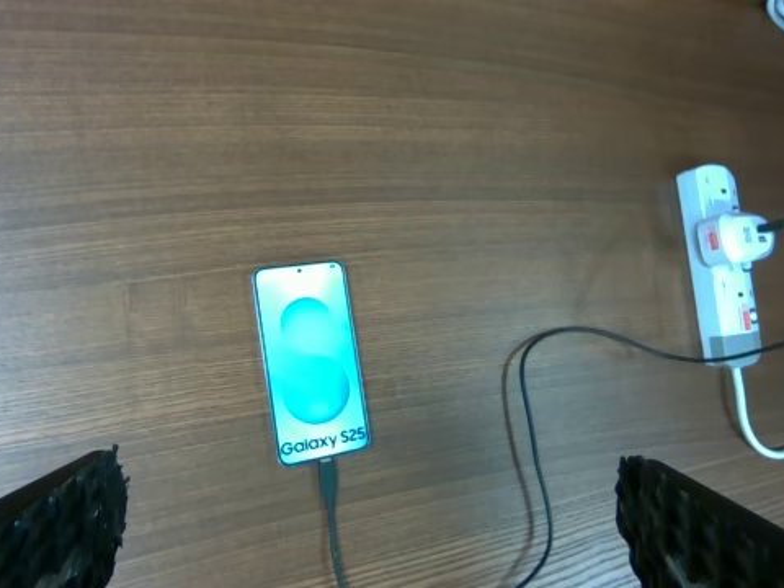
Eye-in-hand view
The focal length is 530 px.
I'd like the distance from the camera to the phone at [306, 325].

Roughly 39.9 cm.

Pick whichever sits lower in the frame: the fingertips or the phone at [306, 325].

The fingertips.

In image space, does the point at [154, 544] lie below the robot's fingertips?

Yes.

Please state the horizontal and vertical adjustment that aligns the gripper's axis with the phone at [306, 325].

5.7 cm to the left, 12.4 cm down.

